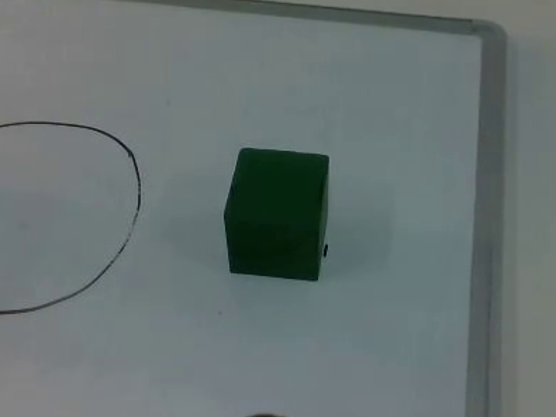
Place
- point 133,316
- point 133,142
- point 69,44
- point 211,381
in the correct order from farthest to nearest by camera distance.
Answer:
point 69,44 → point 133,142 → point 133,316 → point 211,381

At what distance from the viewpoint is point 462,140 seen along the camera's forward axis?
53.5 centimetres

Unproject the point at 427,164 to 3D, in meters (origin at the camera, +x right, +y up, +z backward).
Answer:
(0.091, 0.027, -0.522)

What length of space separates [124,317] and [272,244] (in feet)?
0.285

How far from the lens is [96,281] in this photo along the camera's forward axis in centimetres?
47.1

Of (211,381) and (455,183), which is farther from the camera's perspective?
(455,183)

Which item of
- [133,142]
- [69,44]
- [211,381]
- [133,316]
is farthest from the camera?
[69,44]

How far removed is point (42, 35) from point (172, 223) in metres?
0.207

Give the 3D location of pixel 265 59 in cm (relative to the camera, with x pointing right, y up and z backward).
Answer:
(-0.8, 10.2, -59.6)

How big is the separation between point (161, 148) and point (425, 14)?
0.228 metres

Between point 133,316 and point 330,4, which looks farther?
point 330,4

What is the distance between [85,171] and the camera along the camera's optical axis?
0.529 meters

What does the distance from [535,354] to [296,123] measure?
21.2cm

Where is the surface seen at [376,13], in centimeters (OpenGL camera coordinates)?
(7.2, 14.1, -62.7)

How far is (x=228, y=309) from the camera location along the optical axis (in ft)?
1.492

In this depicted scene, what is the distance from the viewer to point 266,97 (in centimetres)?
56.9

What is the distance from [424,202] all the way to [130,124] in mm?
194

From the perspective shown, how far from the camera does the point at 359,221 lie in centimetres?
49.3

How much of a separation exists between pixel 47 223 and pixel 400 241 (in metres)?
0.202

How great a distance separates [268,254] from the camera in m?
0.451

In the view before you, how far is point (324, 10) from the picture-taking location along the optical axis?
2.070ft

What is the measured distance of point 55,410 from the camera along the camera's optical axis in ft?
1.376

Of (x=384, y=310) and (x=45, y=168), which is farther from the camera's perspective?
(x=45, y=168)
